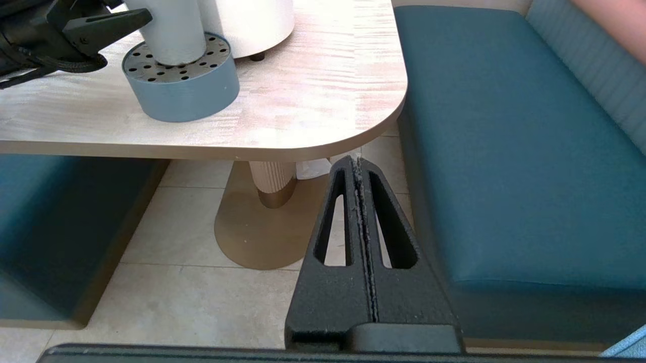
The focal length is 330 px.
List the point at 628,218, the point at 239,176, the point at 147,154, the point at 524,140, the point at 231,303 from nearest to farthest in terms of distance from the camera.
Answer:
the point at 147,154
the point at 628,218
the point at 524,140
the point at 231,303
the point at 239,176

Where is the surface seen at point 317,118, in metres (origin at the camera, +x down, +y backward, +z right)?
(-0.073, -0.365, -0.008)

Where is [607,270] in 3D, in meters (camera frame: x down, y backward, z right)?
(0.152, -0.559, 0.494)

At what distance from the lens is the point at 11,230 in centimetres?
66.2

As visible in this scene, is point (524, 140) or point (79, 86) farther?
point (524, 140)

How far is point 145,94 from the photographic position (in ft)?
1.13

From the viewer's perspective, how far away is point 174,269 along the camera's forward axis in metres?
1.03

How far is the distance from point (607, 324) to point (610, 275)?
185mm

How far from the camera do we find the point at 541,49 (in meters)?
1.05

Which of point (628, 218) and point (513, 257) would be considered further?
point (628, 218)

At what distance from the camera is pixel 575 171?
27.65 inches

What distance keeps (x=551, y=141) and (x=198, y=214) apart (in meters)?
1.09

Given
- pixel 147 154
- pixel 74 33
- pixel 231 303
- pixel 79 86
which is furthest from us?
pixel 231 303

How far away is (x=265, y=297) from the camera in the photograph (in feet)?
3.21

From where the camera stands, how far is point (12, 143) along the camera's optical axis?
350 mm

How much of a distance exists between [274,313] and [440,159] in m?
0.64

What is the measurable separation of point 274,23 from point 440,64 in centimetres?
73.0

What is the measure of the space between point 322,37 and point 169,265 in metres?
0.89

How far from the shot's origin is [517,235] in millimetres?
602

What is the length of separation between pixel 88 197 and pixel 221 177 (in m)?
0.49

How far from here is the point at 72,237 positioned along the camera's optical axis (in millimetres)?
819

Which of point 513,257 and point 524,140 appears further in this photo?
point 524,140

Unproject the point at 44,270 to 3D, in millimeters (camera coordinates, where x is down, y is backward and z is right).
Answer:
(202, -742, -647)
